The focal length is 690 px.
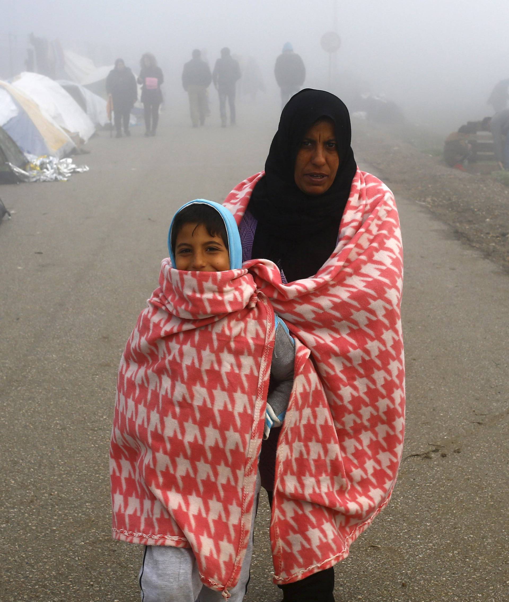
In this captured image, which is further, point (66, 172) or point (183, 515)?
point (66, 172)

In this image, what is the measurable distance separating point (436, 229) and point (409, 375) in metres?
4.47

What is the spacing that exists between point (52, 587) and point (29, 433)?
1285 mm

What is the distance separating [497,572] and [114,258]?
5.39 metres

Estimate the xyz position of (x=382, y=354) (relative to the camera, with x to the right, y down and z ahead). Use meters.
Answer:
(0.41, 0.17, 2.21)

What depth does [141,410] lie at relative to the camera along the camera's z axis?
2.04 metres

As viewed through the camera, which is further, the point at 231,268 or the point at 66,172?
the point at 66,172

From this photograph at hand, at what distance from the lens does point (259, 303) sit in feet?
6.66

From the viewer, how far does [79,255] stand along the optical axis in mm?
7438

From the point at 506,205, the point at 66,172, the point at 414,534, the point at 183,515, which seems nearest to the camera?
the point at 183,515

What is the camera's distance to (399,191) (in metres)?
11.4

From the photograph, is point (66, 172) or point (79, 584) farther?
point (66, 172)

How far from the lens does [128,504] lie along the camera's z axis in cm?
205

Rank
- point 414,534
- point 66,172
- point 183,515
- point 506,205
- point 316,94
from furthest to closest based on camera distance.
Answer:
point 66,172 → point 506,205 → point 414,534 → point 316,94 → point 183,515

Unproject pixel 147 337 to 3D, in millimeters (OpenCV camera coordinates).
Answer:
(-318, 109, 2047)

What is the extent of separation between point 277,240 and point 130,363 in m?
0.67

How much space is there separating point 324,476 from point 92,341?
329cm

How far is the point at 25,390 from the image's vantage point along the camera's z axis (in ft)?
14.2

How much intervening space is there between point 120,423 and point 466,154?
43.0 ft

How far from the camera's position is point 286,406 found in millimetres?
2104

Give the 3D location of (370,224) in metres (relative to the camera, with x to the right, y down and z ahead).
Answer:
(0.38, -0.25, 2.23)

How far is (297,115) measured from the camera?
2447 mm

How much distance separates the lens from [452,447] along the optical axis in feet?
12.1
